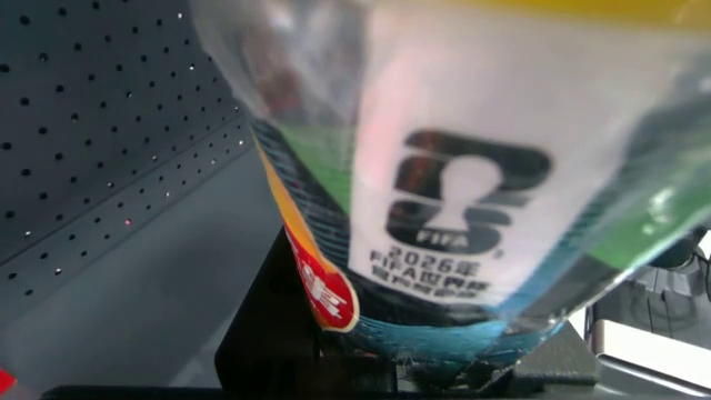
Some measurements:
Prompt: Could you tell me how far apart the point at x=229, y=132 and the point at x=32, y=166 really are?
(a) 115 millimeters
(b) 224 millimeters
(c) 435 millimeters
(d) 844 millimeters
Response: b

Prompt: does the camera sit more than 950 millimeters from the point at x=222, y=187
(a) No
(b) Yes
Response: a

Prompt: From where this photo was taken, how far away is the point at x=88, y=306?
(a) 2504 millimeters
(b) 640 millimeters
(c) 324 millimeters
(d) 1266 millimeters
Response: c

